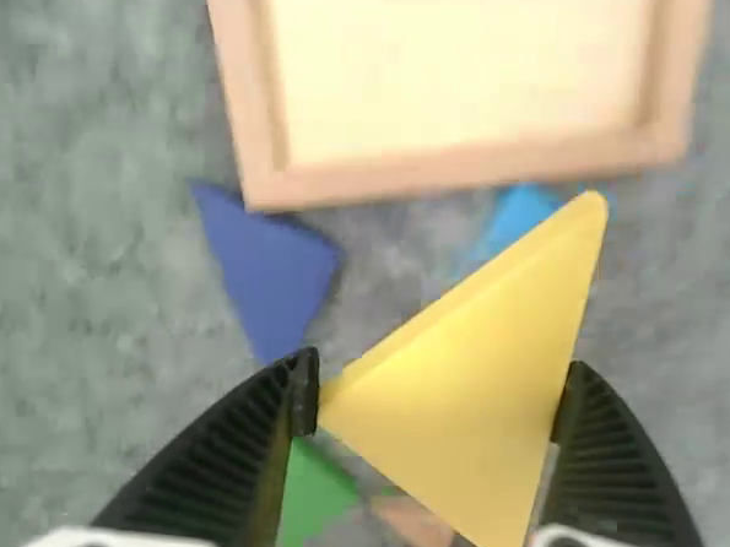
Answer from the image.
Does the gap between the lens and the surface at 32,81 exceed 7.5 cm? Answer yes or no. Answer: Yes
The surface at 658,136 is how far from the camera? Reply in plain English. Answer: The distance between the camera and the surface at 658,136 comes out to 16.2 cm.
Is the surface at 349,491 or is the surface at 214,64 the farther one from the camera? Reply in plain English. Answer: Depth comparison of the surface at 349,491 and the surface at 214,64: the farther is the surface at 349,491.
